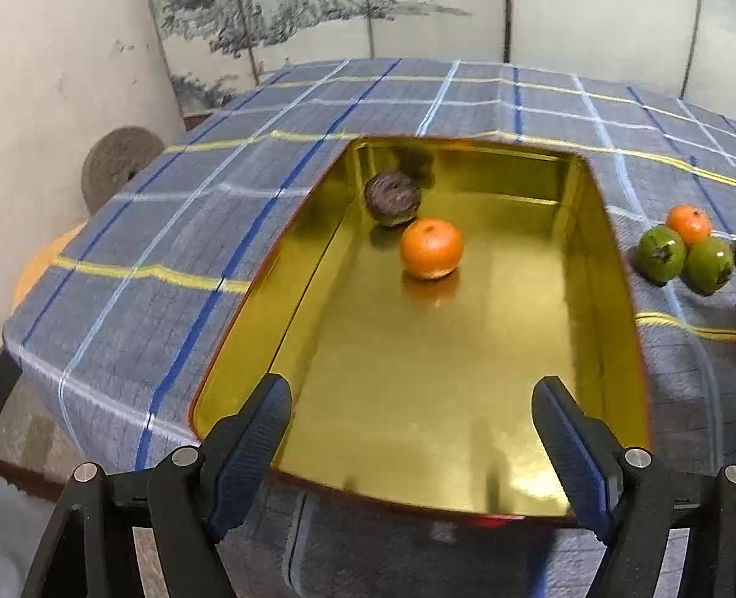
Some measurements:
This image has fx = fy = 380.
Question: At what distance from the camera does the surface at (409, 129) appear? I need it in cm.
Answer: 37.3 cm

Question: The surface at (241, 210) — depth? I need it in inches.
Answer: 12.2 in

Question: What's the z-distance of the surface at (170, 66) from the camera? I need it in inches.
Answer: 51.5 in

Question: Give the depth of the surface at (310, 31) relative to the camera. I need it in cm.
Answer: 106.1 cm

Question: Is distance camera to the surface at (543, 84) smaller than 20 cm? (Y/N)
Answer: N

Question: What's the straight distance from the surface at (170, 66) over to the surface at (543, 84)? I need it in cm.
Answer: 162.3 cm

